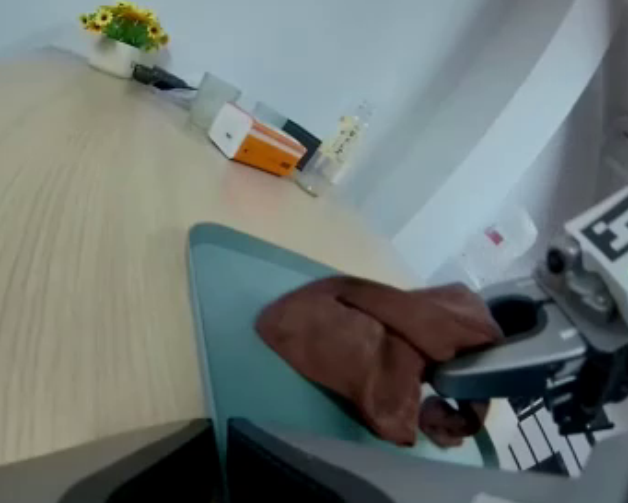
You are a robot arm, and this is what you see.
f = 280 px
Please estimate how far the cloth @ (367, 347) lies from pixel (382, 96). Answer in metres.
1.12 m.

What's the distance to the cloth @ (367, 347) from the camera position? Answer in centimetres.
17 cm.

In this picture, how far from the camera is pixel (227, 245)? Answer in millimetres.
212 mm.

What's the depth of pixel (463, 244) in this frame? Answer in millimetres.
1716 mm.

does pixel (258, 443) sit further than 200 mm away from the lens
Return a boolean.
False

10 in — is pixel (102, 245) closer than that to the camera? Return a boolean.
True

